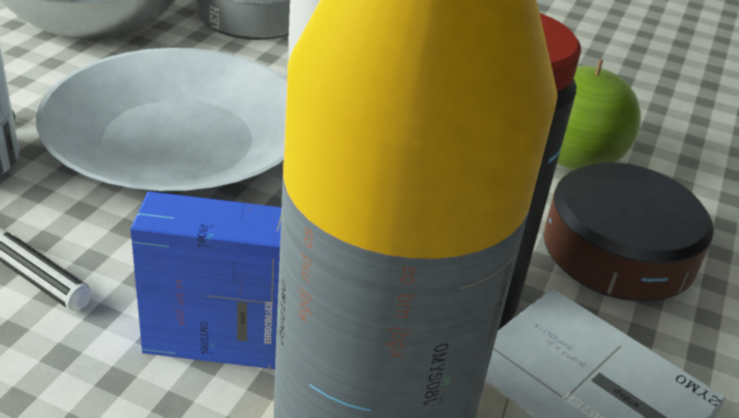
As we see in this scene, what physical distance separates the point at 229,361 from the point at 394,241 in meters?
0.187

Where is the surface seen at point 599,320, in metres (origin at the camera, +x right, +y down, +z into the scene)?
(0.106, 0.052, 0.404)

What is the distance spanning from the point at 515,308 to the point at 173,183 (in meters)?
0.201

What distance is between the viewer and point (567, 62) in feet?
1.129

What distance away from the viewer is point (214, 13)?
642mm

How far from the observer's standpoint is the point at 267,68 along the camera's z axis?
0.572 m

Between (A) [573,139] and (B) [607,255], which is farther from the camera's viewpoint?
(A) [573,139]

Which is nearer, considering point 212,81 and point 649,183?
point 649,183

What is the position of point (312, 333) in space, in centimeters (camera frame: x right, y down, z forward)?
(-1.8, 3.8, 27.1)

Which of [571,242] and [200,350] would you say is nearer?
[200,350]

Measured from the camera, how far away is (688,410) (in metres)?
0.366

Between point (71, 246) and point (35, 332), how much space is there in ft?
0.200

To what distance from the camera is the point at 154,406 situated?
1.238ft

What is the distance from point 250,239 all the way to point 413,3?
169 mm

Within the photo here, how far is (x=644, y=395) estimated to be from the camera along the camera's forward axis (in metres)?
0.370

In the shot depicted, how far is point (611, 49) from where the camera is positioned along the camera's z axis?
27.33 inches

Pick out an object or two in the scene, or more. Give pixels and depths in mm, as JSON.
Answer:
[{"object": "box", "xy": [207, 279], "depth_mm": 368}, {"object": "can", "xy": [627, 232], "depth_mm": 448}]

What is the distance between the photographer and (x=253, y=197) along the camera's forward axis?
0.500 m
